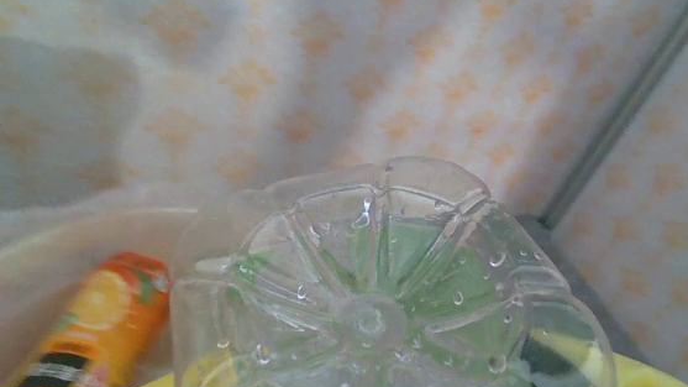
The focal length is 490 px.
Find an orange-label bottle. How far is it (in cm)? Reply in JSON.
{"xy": [78, 369], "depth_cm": 26.9}
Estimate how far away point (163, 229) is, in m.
0.35
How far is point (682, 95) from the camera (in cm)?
75.5
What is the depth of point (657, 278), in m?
0.81
